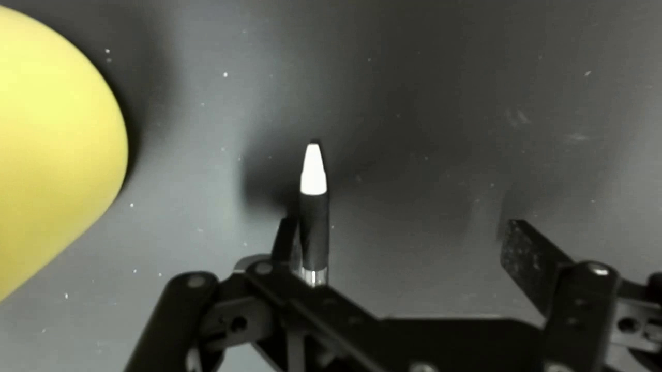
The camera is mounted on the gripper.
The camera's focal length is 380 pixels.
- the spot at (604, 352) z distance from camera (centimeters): 7.7
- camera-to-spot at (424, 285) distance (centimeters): 18.4
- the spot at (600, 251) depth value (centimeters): 18.4
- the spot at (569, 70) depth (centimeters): 15.3
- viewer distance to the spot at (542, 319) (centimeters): 19.6
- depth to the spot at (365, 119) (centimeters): 15.3
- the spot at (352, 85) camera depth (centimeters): 14.8
